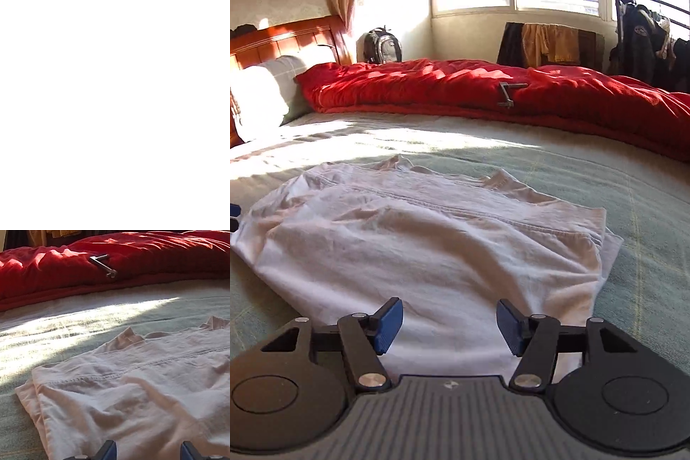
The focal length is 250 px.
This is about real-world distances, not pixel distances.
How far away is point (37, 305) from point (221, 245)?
633 mm

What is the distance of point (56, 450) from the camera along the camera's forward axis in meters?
0.183

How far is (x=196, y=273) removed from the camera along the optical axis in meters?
0.766

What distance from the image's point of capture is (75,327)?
1.487ft

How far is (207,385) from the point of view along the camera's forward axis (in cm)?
25.7

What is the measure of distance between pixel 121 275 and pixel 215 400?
1.787ft

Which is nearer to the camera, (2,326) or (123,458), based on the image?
(123,458)

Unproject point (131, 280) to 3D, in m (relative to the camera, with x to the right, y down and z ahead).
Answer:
(0.043, -0.188, 0.690)

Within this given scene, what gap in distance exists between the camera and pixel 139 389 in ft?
0.837

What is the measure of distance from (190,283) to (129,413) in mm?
544

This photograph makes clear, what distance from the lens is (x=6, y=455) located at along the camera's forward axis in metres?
0.200

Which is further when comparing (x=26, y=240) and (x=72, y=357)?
(x=26, y=240)

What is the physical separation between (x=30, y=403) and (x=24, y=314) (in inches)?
13.35

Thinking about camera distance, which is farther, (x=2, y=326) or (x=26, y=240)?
(x=26, y=240)

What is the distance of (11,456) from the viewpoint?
0.199m

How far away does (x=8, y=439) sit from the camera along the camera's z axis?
218 millimetres

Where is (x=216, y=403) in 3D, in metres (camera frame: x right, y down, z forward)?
(0.100, 0.057, 0.223)

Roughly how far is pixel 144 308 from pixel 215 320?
15.1cm

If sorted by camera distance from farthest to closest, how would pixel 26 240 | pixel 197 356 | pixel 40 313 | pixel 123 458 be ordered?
1. pixel 26 240
2. pixel 40 313
3. pixel 197 356
4. pixel 123 458

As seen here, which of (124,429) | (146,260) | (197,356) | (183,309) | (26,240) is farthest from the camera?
(26,240)

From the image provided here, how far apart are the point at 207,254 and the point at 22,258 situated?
23.72 inches

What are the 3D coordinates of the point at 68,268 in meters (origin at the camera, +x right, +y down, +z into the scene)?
(-0.134, -0.218, 0.662)

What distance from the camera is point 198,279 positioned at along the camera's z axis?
2.368ft
